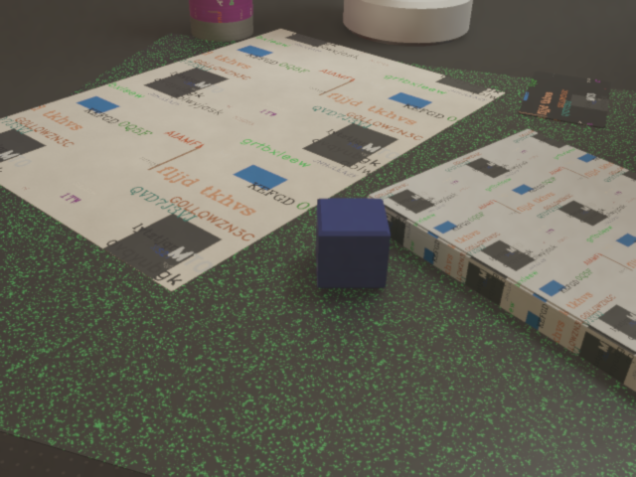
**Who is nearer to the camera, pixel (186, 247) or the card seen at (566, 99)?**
pixel (186, 247)

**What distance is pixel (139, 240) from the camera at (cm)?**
31.8

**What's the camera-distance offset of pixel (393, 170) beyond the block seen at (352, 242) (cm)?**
10.3

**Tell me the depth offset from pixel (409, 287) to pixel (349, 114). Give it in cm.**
14.9

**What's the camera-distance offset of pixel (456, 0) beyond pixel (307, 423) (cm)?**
32.3

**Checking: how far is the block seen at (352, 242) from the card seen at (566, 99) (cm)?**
26.5

